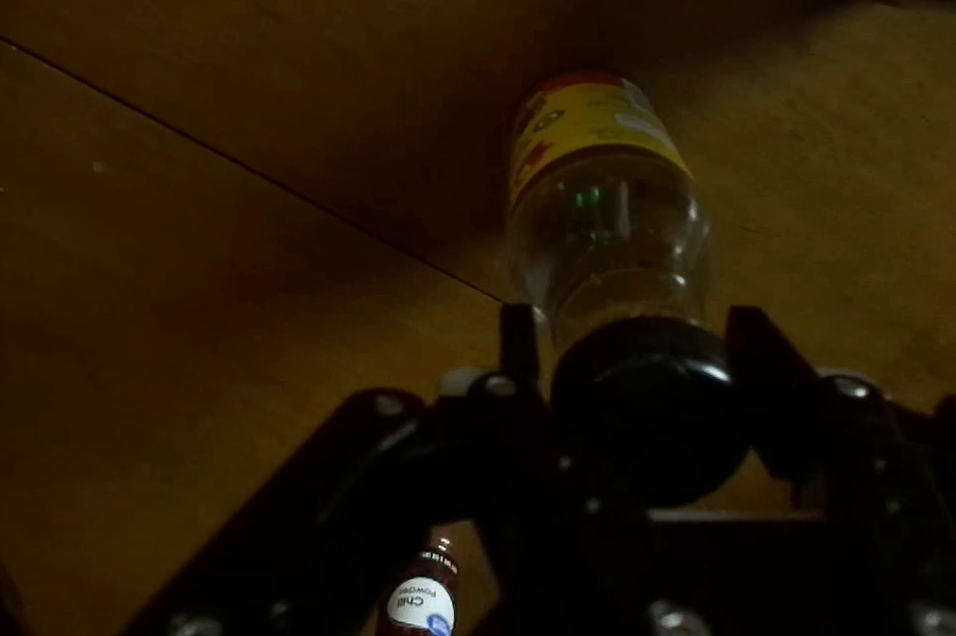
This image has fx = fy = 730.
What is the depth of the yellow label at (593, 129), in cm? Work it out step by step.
Real size ~ 5.2 cm
Edges: (514, 143), (658, 118)
Size in pixels = sqrt((658 - 514)**2 + (143 - 118)**2) = 146 px
Distance from the camera = focal length * real size / size in pixels = 730 * 5.2 / 146 = 26.0 cm
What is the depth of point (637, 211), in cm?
19.5
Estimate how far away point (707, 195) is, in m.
0.335
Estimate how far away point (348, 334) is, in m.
0.379
